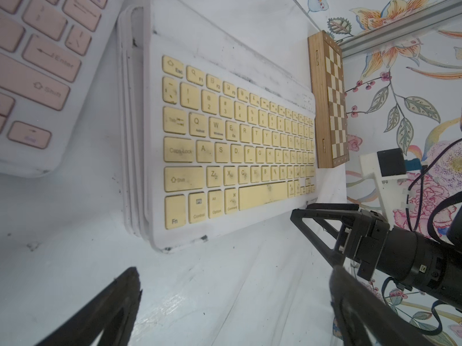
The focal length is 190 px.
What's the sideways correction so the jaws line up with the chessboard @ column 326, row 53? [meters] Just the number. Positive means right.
0.170

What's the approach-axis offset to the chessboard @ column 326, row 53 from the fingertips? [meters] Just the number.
0.356

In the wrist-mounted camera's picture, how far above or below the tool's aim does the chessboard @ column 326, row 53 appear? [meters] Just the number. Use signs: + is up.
0.105

